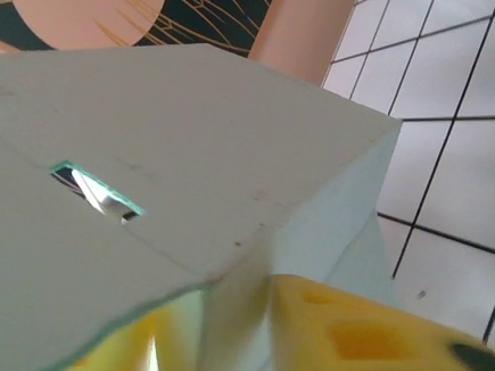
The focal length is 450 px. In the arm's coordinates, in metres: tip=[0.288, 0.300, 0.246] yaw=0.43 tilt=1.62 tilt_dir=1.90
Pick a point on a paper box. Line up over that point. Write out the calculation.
Paper box: at (65, 198)
Where the gripper would land: right of the image
Offset right in the image ≈ 0.016 m (measured parallel to the ground, though from here the point appears left of the landing spot)
Offset up in the image ≈ -0.012 m
Image right, in the arm's axes = (cos(yaw), sin(yaw)) = (cos(0.43), sin(0.43)) = (0.909, 0.417)
Image up, in the arm's axes = (-sin(yaw), cos(yaw)) = (-0.417, 0.909)
Move = offset right × image right + offset up × image up = 0.016 × (0.909, 0.417) + (-0.012) × (-0.417, 0.909) = (0.020, -0.004) m
Goal = tip + move = (0.288, 0.300) + (0.020, -0.004) = (0.308, 0.296) m
Distance to move = √(0.020² + (-0.004)²) = 0.02040 m
Lined up to begin with (within 0.02 m)? 0.02040 ≥ 0.02, so no
